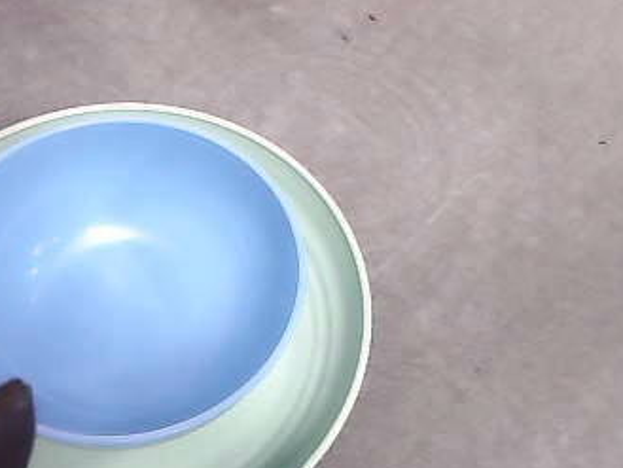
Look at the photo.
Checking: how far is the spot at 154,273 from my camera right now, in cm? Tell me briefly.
From the lens, the spot at 154,273 is about 38.0 centimetres away.
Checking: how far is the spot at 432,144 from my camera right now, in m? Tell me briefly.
In this image, the depth of the spot at 432,144 is roughly 0.450 metres.
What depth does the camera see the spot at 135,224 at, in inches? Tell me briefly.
From where the picture was taken, the spot at 135,224 is about 15.1 inches away.
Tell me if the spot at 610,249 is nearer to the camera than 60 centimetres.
Yes
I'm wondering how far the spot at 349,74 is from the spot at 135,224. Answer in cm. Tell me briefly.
The spot at 349,74 lies at a distance from the spot at 135,224 of about 15.2 centimetres.
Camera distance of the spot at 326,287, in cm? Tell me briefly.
The range from the camera to the spot at 326,287 is 38.6 centimetres.
